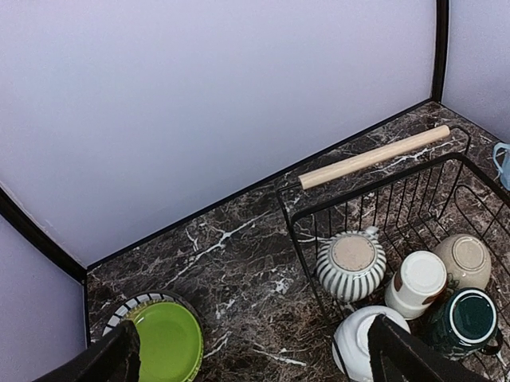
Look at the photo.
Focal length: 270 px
forward TCP travel left to the wooden rod handle @ [314, 178]: 23.8 centimetres.
sideways offset of the cup @ [417, 284] from fingertips: Right 20.2 centimetres.
end effector approach offset of the green plate @ [167, 326]: 20.7 centimetres.
TCP lateral offset to the wooden rod handle @ [314, 178]: Right 7.5 centimetres.
end effector tip to the beige bowl @ [463, 252] distance: 36.8 centimetres.
